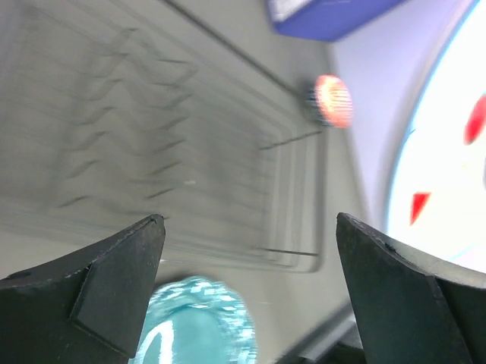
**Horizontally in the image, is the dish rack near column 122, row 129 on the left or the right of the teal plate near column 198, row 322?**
left

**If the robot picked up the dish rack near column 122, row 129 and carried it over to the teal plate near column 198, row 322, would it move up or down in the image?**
down

